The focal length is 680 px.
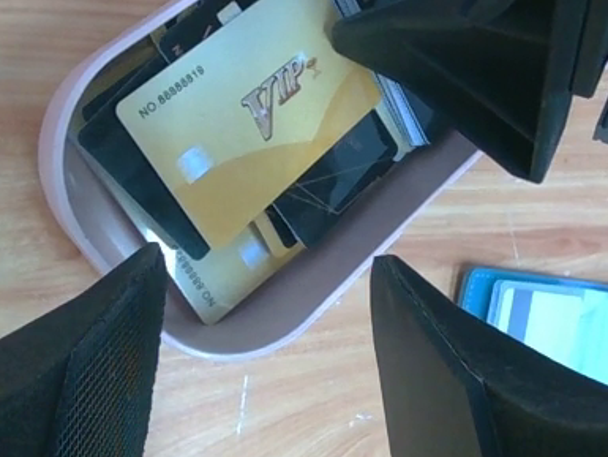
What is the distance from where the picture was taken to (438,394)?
9.2cm

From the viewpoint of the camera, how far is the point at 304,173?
0.741 feet

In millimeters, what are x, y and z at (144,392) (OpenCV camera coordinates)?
(-29, 29, 123)

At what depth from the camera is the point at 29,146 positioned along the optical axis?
20.6 cm

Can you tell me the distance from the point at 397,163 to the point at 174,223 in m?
0.09

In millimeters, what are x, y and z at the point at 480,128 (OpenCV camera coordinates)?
(53, -30, 207)

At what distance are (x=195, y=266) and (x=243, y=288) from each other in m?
0.02

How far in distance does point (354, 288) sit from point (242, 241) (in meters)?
0.07

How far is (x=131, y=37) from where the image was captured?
176mm

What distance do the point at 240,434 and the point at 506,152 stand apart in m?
0.14

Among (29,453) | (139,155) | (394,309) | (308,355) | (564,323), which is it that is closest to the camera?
(29,453)

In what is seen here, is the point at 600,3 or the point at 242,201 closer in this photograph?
the point at 600,3

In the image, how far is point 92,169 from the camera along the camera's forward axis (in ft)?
0.63

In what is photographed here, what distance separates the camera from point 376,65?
0.22 m

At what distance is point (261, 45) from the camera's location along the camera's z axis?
0.698 ft

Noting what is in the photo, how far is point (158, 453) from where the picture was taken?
0.791ft

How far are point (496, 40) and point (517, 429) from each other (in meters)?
0.13

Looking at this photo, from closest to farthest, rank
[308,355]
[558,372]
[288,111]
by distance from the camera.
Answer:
[558,372] → [288,111] → [308,355]

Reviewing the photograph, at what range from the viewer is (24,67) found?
20.2 cm

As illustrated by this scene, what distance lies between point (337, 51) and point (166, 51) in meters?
0.06

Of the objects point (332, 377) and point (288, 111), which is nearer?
point (288, 111)

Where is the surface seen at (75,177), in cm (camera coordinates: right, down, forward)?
(-6.5, -1.4, 19.0)

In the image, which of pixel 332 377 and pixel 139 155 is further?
pixel 332 377
